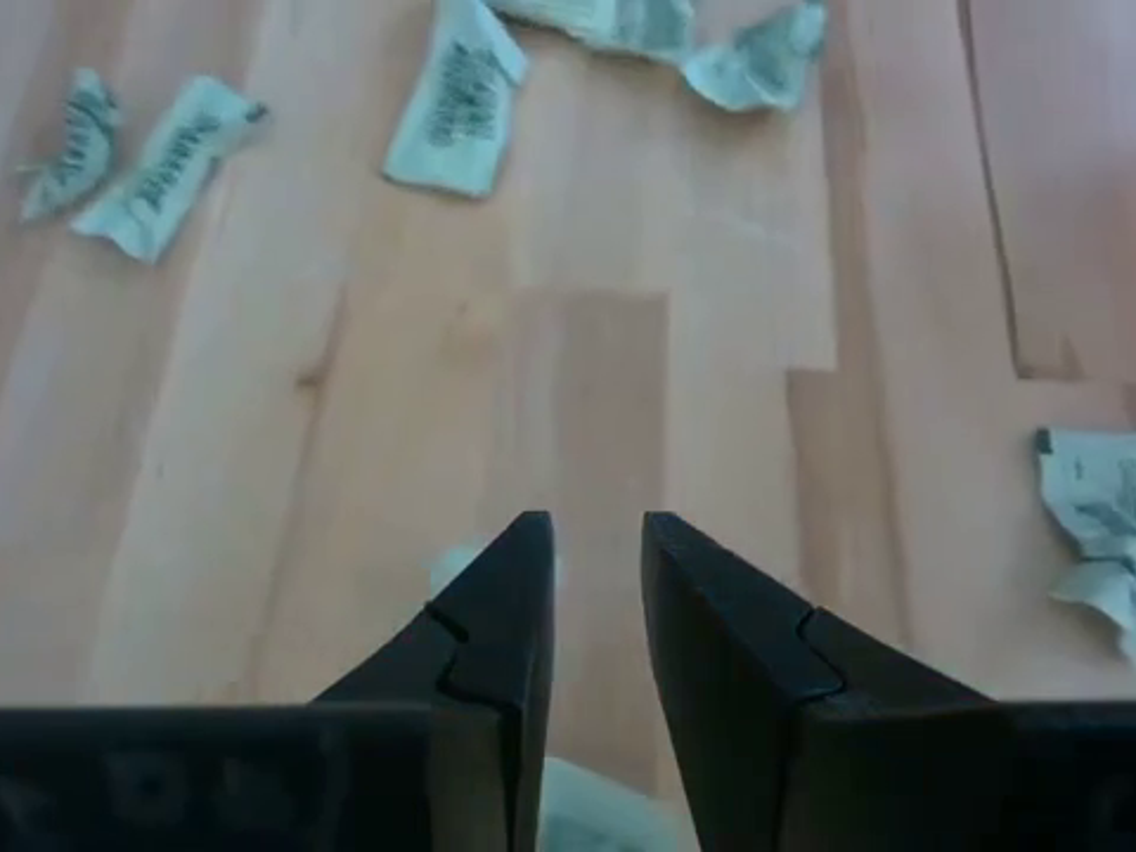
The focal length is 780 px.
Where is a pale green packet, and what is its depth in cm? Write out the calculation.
Pixel: (143, 209)
Endpoints: (114, 242), (238, 92)
Span in pixels = √((238 - 114)² + (242 - 92)²) = 195 px
Physical span ≈ 5.7 cm
Distance from the camera = focal length × physical span / span in pixels = 780 × 5.7 / 195 = 22.8 cm
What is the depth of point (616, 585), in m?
0.18
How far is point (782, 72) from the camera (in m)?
0.22
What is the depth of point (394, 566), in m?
0.18
